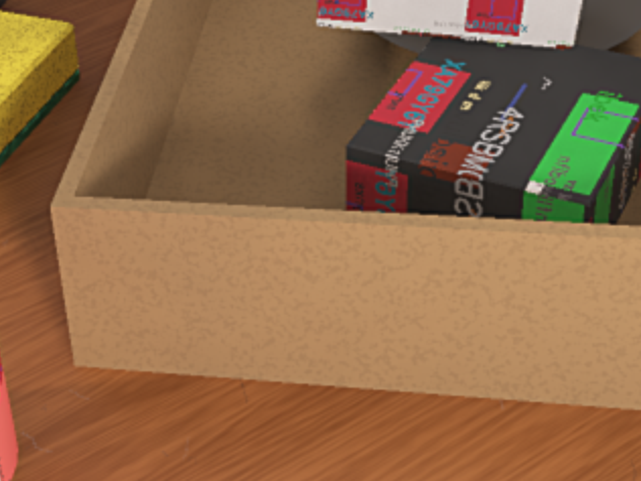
1. Along the viewing direction, how far away is the spot at <317, 305>?
Approximately 51.7 cm.
2. Along the viewing direction, how far away is the spot at <289, 262>?
Approximately 50.6 cm.
3. Along the viewing direction, how far away is the spot at <556, 321>?
Approximately 50.9 cm.
4. Along the viewing direction, how far away is the spot at <23, 337>?
Approximately 56.1 cm.
5. Along the viewing direction, how far away is the spot at <163, 82>?
Approximately 64.9 cm.
